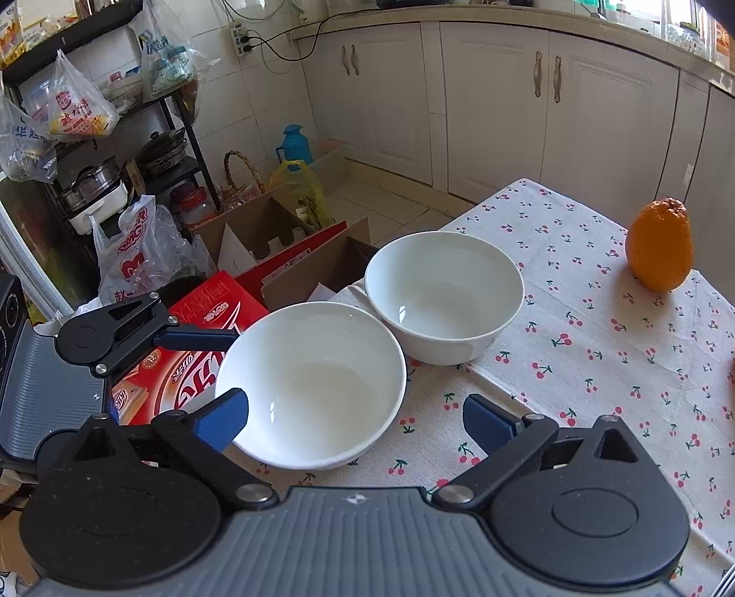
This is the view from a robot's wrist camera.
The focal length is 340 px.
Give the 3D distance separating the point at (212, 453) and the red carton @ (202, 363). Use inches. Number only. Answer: 16.8
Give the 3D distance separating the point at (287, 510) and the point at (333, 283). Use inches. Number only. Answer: 29.0
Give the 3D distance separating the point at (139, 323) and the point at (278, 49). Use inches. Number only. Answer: 65.3
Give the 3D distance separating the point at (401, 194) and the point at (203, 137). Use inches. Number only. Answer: 38.1
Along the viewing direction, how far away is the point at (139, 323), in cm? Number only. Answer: 19.9
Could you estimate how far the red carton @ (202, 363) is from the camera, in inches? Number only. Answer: 17.9
